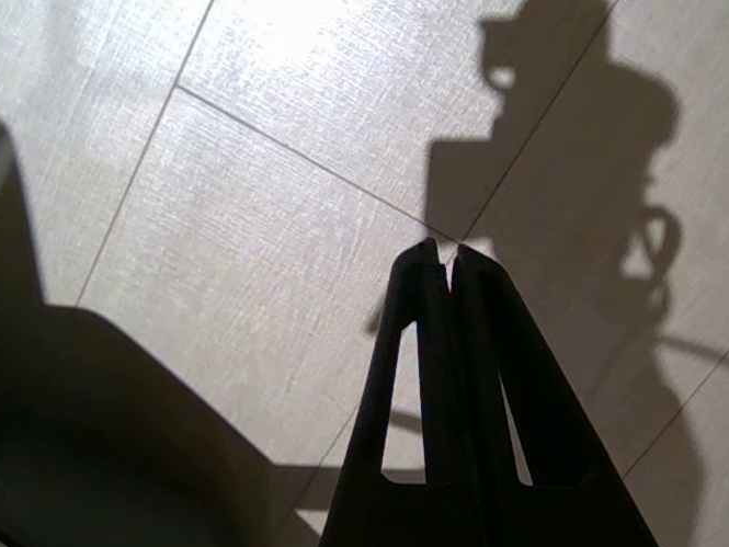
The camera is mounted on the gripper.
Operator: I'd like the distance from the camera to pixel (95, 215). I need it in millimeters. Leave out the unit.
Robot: 452
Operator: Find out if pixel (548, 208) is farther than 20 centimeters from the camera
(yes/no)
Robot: yes
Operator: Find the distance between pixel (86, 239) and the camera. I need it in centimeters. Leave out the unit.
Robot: 45.8
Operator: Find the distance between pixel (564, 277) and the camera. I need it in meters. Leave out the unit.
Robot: 0.454
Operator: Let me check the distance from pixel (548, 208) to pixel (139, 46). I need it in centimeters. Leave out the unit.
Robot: 26.0
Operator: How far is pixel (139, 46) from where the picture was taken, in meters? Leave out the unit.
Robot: 0.415
